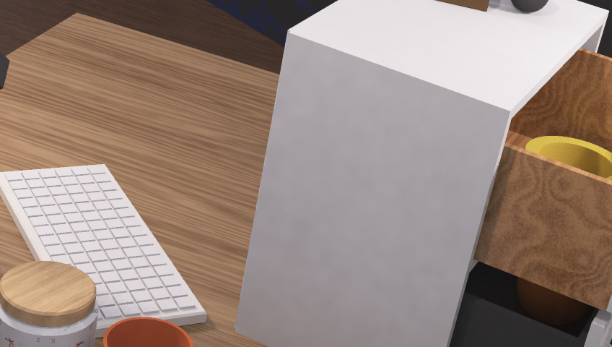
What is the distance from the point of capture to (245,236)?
4.782 ft

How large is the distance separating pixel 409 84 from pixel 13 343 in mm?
397

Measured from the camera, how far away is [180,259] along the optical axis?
4.573ft

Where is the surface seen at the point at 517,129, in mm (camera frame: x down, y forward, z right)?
(-47, 1414, 226)

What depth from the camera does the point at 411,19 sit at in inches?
48.52

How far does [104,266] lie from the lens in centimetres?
132.7

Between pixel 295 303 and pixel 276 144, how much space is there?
159 mm

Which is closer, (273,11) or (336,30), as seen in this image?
(336,30)

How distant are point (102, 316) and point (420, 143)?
1.167 feet

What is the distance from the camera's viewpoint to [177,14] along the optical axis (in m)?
4.449

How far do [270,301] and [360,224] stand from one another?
0.136 m

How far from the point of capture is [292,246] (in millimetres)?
1230

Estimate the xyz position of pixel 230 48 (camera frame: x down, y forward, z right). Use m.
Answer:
(-0.401, 4.274, -0.243)

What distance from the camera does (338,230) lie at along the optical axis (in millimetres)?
1200

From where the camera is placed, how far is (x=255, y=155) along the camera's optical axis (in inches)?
64.25

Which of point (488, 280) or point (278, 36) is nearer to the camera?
point (488, 280)

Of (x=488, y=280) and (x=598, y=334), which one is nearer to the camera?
(x=598, y=334)
